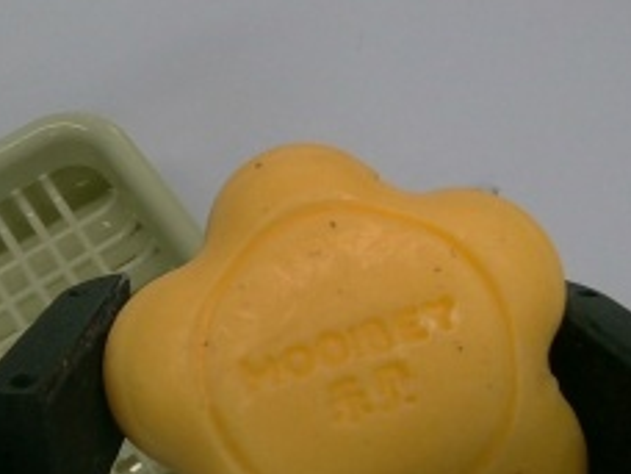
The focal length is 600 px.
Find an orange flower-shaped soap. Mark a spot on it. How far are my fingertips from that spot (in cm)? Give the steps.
Where the fingertips would meet: at (311, 320), depth ≈ 11.4 cm
Orange flower-shaped soap: at (330, 383), depth ≈ 6.7 cm
Forward = object depth - fingertip depth = 6.7 - 11.4 = -4.7 cm
Right of the fingertips ≈ -0.2 cm
Down from the fingertips ≈ 0.4 cm
Total distance = sqrt(forward^2 + right^2 + down^2) = sqrt((-4.7)^2 + (-0.2)^2 + 0.4^2) = 4.7 cm
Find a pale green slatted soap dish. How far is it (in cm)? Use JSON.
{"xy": [53, 212], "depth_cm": 17.3}
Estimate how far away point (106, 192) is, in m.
0.17
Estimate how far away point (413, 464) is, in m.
0.07
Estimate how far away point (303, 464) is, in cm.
6.6
